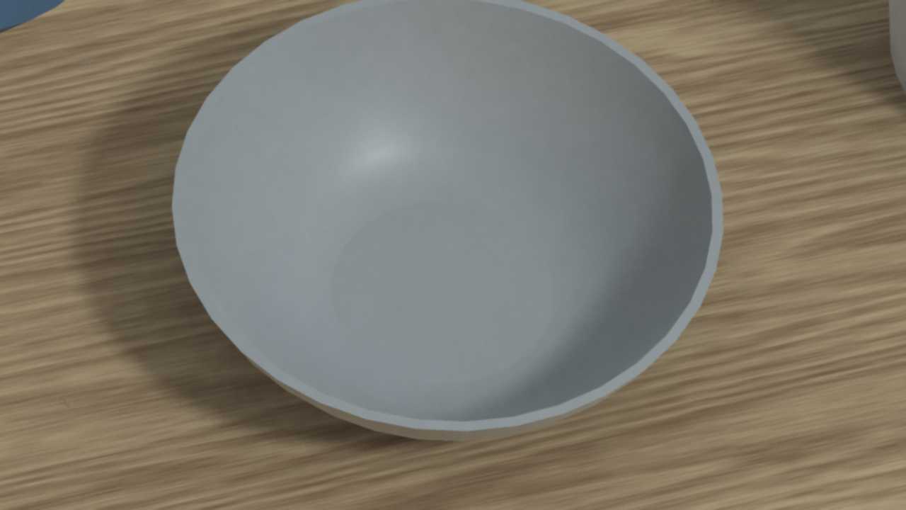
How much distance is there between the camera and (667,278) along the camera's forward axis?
0.956 m

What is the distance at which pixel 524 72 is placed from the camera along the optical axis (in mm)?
994

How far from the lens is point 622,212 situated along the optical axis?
38.63 inches

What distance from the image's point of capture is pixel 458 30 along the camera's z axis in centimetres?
99.2

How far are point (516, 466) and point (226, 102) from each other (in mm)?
131

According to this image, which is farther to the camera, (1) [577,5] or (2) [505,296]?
(1) [577,5]

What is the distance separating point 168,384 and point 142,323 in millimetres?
22

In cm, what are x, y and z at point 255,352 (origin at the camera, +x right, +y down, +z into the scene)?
(-5.3, 2.6, 91.1)

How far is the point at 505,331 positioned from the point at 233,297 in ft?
0.261

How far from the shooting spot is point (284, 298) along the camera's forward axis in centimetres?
96.8

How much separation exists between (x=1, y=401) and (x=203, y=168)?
8.6 centimetres

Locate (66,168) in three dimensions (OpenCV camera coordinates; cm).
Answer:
(-11.3, -2.5, 100.3)

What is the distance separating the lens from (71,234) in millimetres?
989

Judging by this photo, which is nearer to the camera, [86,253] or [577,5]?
[86,253]

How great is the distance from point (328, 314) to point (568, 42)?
0.344 feet

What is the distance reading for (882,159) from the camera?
1019 millimetres

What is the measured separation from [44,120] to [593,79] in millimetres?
164

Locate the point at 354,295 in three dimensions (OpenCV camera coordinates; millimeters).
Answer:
(-28, 12, 976)

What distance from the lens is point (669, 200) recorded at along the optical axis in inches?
38.13

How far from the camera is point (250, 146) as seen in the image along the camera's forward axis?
0.975 meters
